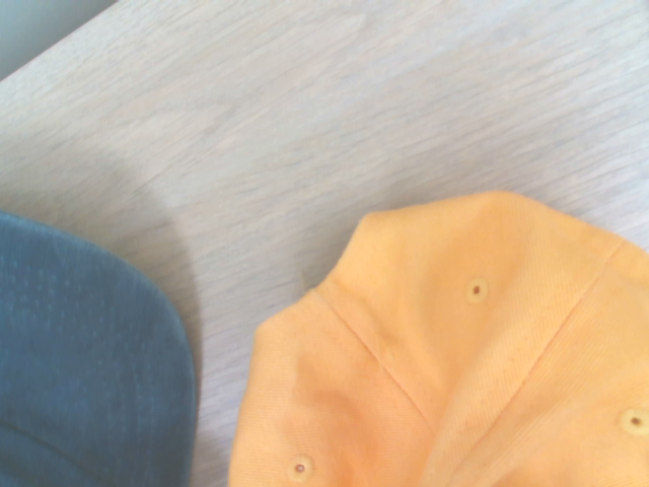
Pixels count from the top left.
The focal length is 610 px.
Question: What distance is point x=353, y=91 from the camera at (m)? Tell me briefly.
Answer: 0.21 m.

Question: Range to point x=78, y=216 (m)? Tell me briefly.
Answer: Roughly 0.23 m.

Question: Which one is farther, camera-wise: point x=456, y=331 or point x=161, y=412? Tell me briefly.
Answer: Point x=161, y=412.

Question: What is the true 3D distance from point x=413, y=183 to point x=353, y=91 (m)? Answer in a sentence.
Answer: That's roughly 0.04 m.

